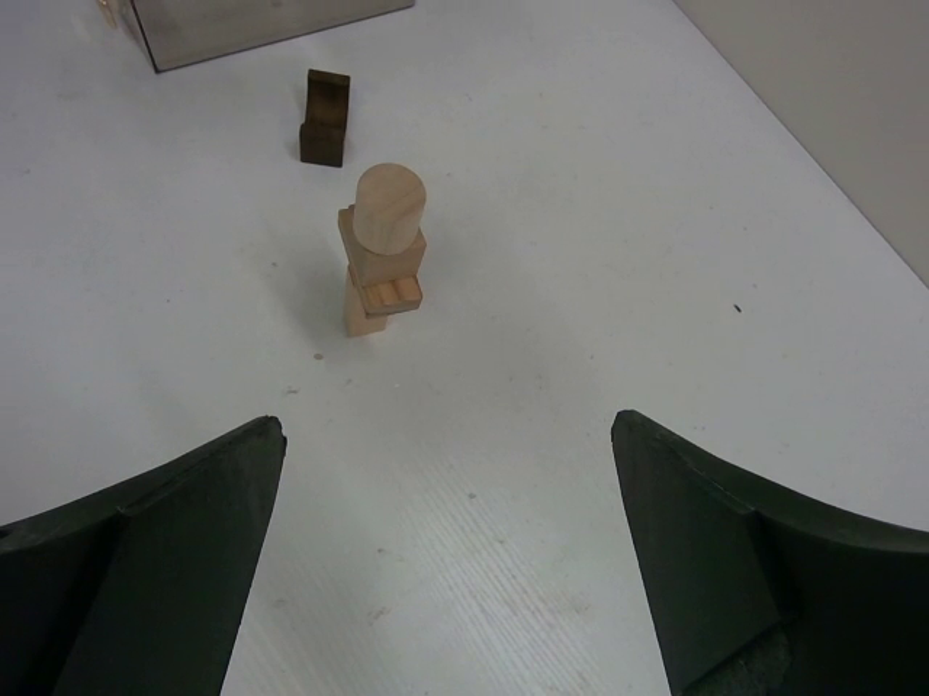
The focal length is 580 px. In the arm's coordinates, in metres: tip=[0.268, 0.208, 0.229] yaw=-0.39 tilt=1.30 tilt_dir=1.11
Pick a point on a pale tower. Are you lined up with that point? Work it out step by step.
Pale tower: at (383, 268)
Going straight down, the gripper lands at: (373, 525)
Error right in the image ≈ -0.010 m
Error up in the image ≈ 0.107 m
Image right, in the arm's axes = (cos(yaw), sin(yaw)) = (cos(-0.39), sin(-0.39)) = (0.925, -0.380)
Image up, in the arm's axes = (-sin(yaw), cos(yaw)) = (0.380, 0.925)
Move = error right × image right + error up × image up = -0.010 × (0.925, -0.380) + 0.107 × (0.380, 0.925) = (0.031, 0.103) m
Target = tip + move = (0.268, 0.208) + (0.031, 0.103) = (0.299, 0.311) m
Distance to move = √(0.031² + 0.103²) = 0.108 m
Lined up (within 0.02 m)? 0.108 ≥ 0.02, so no
